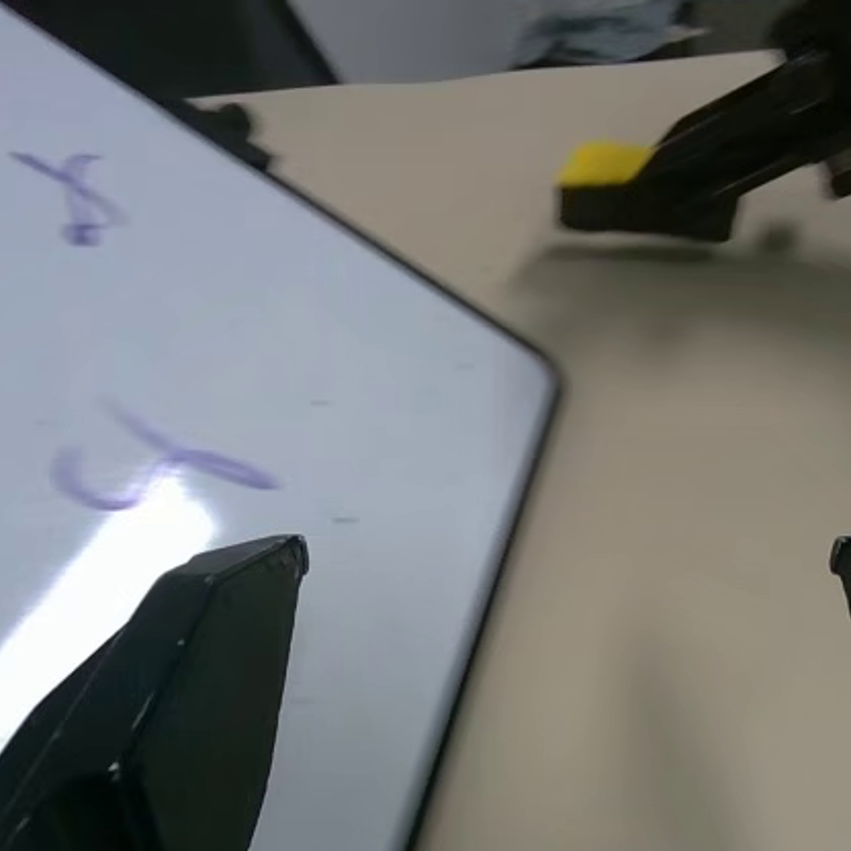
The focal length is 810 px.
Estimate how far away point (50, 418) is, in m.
0.156
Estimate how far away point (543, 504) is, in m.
0.227
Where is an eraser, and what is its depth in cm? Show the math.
Pixel: (608, 166)
Edge pixels: (564, 166), (646, 161)
Size in the image = √((646 − 564)² + (166 − 161)²) = 82 px
Real size ≈ 3.1 cm
Depth = focal length × real size ÷ size in the image = 810 × 3.1 ÷ 82 = 30.6 cm
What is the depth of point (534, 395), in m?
0.239
